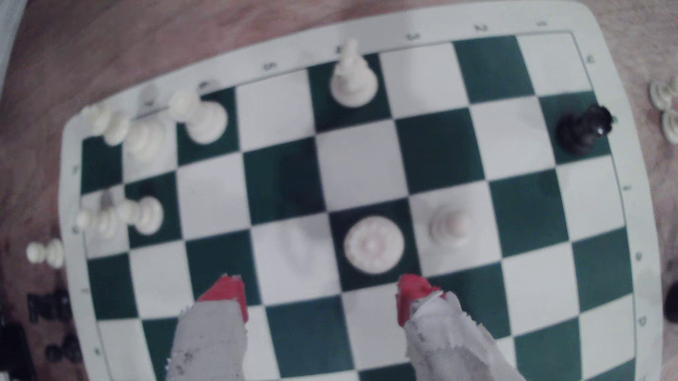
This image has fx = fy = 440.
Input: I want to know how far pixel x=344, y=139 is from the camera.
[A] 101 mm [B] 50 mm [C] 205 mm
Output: C
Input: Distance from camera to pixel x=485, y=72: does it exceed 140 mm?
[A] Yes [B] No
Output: A
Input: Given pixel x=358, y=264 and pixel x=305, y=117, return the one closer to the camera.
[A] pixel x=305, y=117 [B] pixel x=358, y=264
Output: B
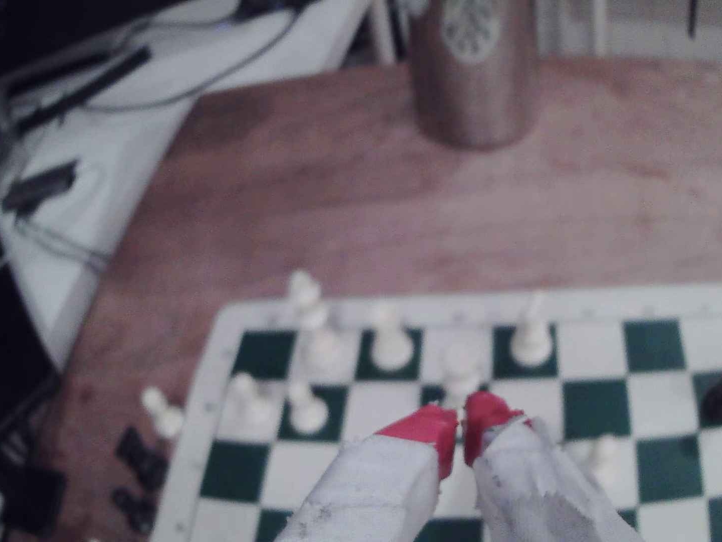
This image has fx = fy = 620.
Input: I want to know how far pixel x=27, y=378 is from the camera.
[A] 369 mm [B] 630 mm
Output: A
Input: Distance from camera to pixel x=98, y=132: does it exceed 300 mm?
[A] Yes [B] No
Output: A
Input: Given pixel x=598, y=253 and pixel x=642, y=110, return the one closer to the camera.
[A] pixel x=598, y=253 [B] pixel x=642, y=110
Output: A
